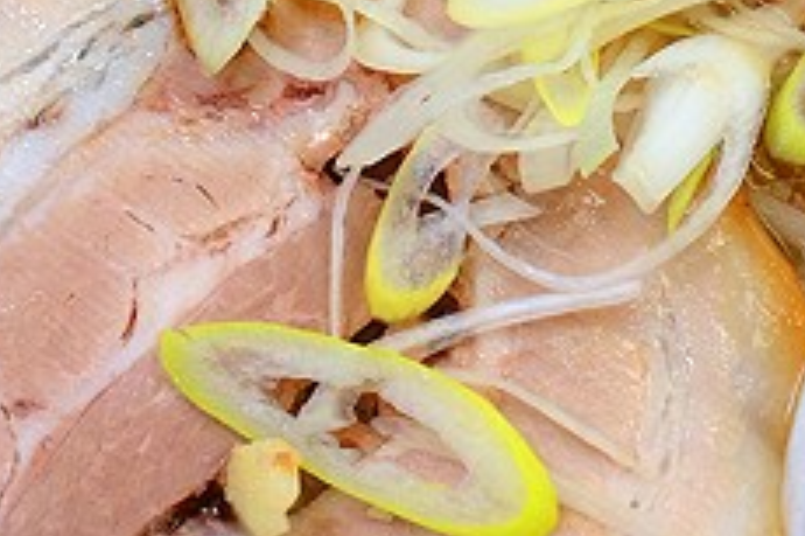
The overall length of the sliced green onion seen at (341, 401) works out to 4 cm.
The distance from the camera to the sliced green onion seen at (341, 401) is 28 cm.
